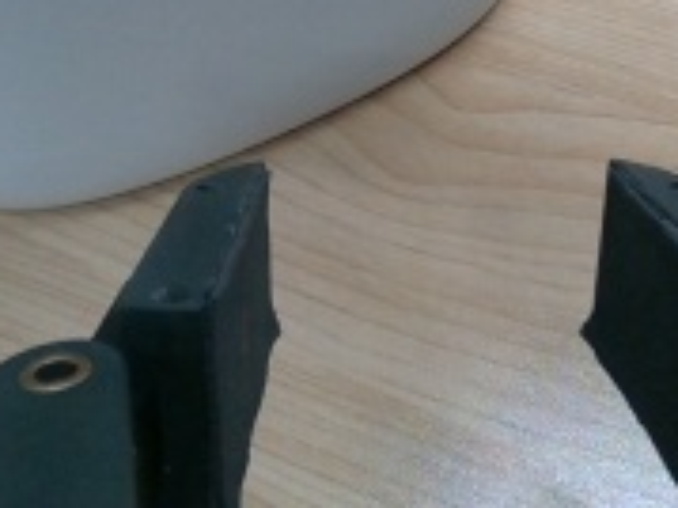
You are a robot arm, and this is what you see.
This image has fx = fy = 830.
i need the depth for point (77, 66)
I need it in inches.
6.2
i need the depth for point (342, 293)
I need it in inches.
6.6
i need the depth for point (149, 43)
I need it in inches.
6.2
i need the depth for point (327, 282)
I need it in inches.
6.7
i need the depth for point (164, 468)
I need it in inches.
3.0
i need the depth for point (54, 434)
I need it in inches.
2.5
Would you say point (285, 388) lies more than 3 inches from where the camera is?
Yep
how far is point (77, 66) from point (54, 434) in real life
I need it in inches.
4.3
